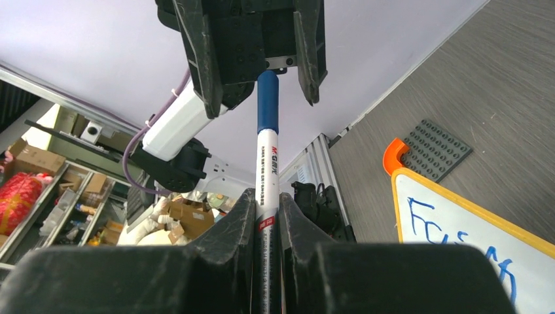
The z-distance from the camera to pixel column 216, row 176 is 52.7 centimetres.
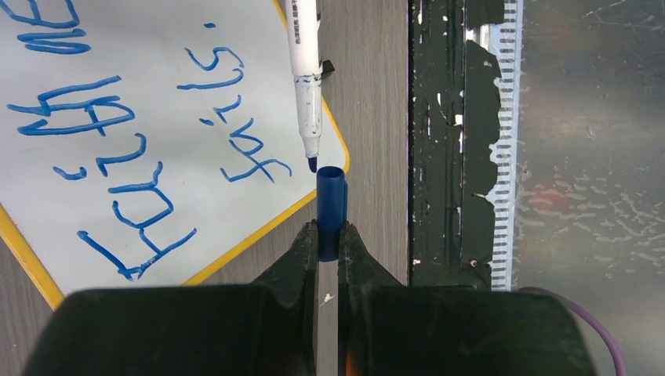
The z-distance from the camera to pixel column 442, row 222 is 41.3 centimetres.
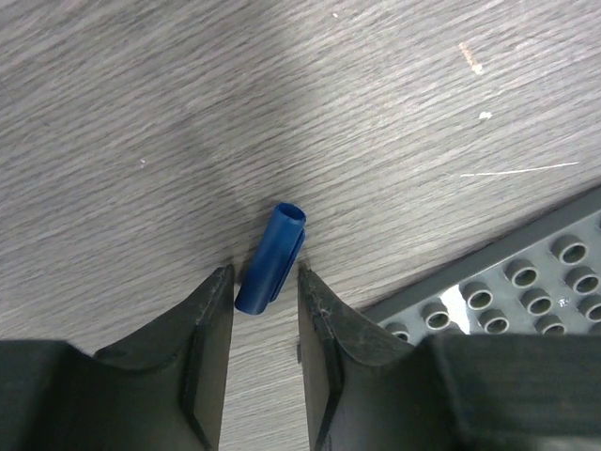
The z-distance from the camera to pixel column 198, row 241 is 14.0 centimetres.
